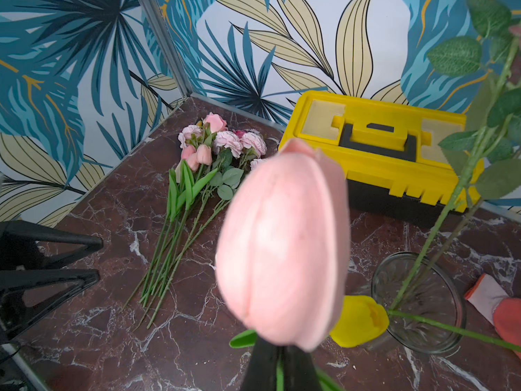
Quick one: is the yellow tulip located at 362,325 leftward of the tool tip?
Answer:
no
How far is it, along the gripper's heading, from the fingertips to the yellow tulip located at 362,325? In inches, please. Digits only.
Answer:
1.8
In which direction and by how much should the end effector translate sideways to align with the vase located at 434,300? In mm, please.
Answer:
187 right
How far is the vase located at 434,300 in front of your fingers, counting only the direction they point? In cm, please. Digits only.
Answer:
13.9
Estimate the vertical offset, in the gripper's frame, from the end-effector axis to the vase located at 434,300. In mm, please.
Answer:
151 down
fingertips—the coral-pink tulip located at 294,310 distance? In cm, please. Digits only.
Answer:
3.0
